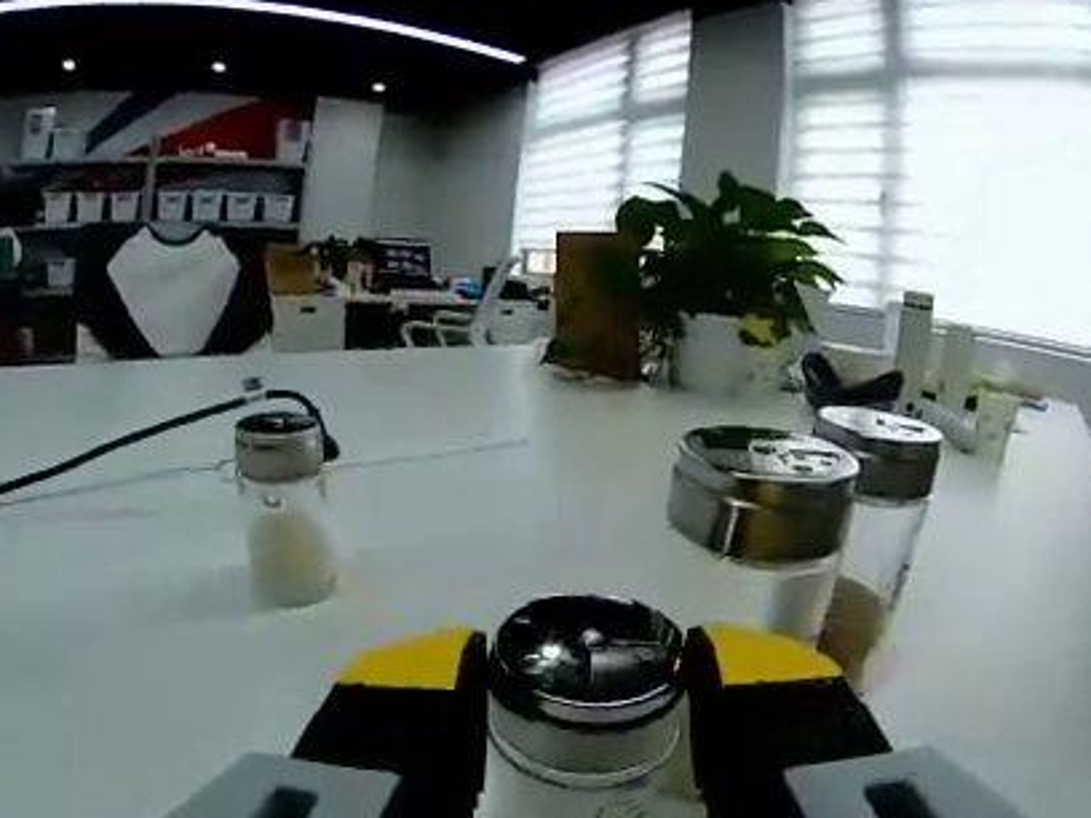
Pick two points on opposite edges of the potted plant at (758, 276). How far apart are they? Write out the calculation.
Real size ≈ 30.8 cm
Edges: (640, 300), (824, 264)
Size in pixels = sqrt((824 - 640)^2 + (300 - 264)^2) = 187 px
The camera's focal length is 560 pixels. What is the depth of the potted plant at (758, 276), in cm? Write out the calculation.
Depth = focal length * real size / size in pixels = 560 * 30.8 / 187 = 92.2 cm
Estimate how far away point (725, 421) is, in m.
0.723
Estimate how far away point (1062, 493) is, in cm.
47.9
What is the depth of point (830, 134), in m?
2.284
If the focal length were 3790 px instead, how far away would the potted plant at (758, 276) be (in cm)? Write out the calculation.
Depth = focal length * real size / size in pixels = 3790 * 30.8 / 187 = 624.2 cm
